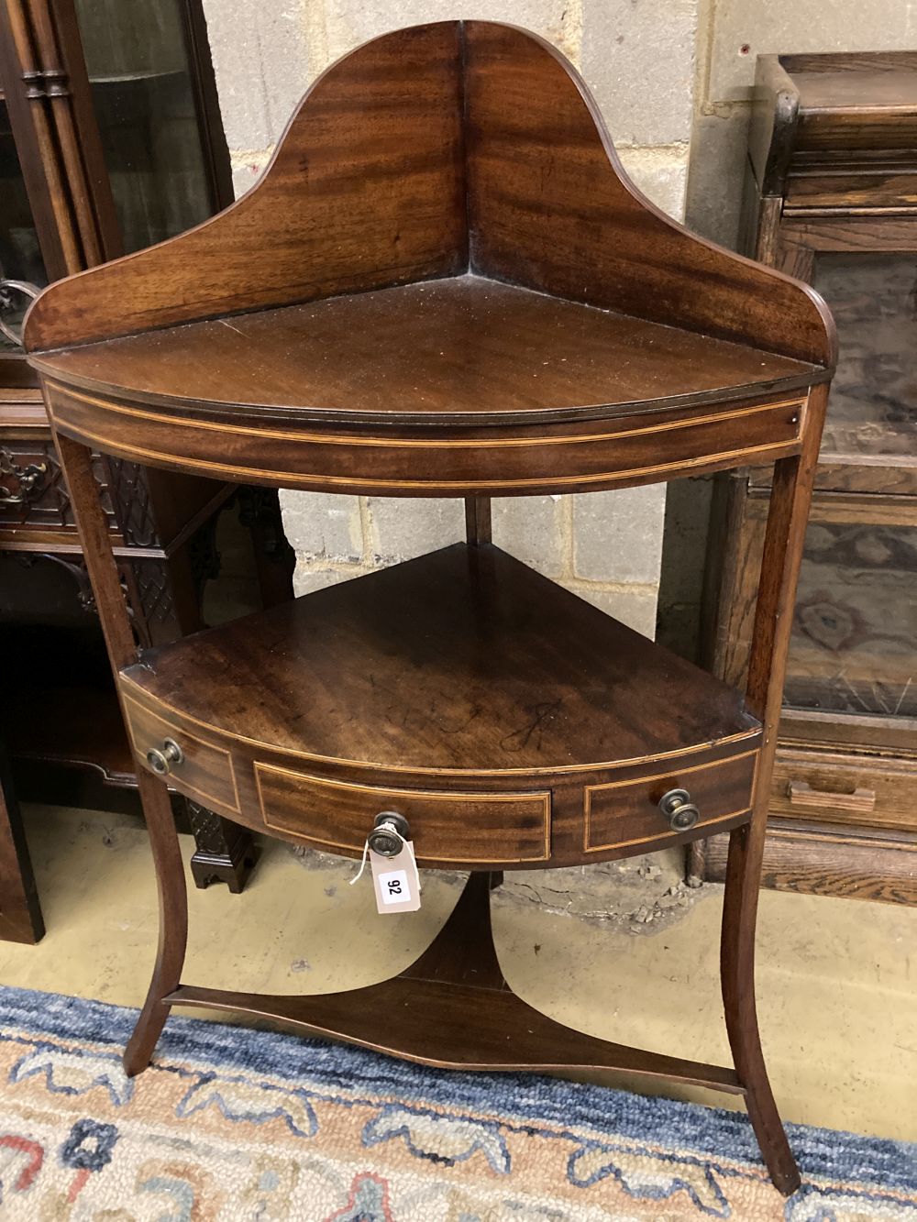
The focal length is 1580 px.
Is the lower shelf at pixel column 457, row 1016 farther from the camera than the tapered leg at pixel column 751, row 839, or is it the other way around?
The lower shelf
Say whether the spot at pixel column 272, row 906 sits closer to the lens than the spot at pixel column 241, row 466 does. Reply YES or NO.
NO
Tell me if the spot at pixel column 266, row 228 is beyond 2 feet from the camera. Reply YES or NO.
YES
Depth estimate for the spot at pixel column 345, row 4, please.
~4.9 feet
